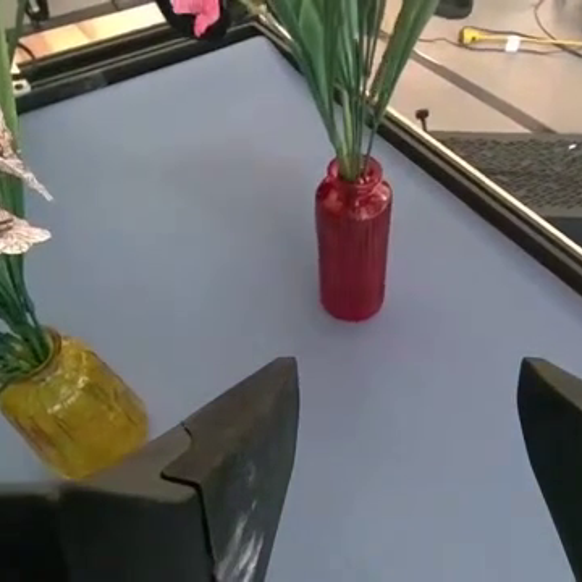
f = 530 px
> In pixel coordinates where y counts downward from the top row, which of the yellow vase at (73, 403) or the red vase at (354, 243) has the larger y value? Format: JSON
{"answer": "the yellow vase"}
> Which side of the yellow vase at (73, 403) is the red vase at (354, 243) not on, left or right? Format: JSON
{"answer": "left"}
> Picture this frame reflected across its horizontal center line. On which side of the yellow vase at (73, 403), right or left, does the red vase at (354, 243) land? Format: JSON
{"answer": "right"}
